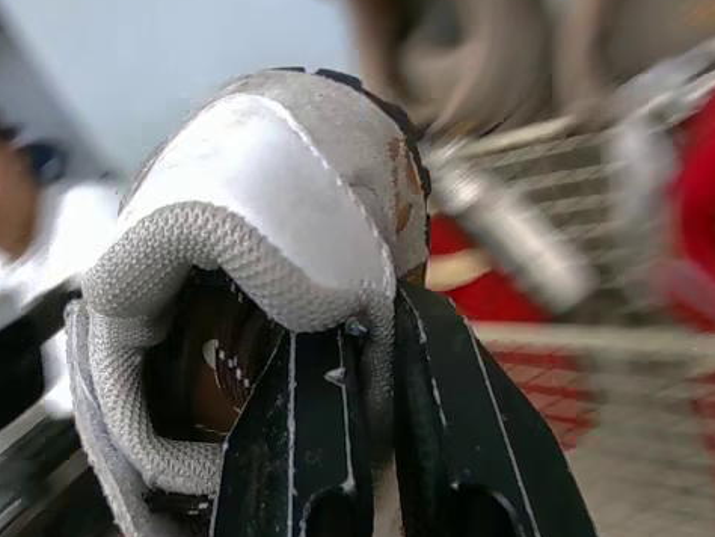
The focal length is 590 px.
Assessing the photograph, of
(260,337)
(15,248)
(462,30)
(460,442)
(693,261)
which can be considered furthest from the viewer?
(15,248)

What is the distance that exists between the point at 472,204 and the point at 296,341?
178 millimetres

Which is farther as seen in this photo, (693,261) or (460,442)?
(693,261)

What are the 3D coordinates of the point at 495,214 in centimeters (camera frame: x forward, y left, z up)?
(23.8, -5.4, 2.1)

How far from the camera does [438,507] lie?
0.205ft

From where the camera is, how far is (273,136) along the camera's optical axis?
0.072 meters

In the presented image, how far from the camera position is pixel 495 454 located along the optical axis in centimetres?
6.2

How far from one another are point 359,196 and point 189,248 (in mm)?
25

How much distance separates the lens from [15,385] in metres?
0.186

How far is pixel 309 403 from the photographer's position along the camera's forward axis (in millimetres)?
65

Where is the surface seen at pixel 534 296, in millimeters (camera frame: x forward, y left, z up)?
(228, -67, -11)

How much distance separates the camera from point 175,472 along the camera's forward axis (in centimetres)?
8.1

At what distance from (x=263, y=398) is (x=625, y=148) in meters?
0.171

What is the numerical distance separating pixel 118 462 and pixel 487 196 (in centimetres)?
19.0

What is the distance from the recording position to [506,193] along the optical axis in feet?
0.794

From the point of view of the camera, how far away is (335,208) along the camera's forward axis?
7.4cm

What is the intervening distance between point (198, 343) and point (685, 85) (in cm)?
16.9

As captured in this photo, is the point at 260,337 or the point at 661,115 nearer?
the point at 260,337

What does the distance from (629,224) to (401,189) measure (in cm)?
13.9

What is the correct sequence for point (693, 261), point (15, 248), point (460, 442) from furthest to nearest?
point (15, 248) > point (693, 261) > point (460, 442)

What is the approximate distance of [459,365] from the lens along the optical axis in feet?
0.229

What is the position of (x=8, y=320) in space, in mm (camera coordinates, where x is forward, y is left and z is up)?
(183, 115, -17)

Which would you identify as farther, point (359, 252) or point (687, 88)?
point (687, 88)
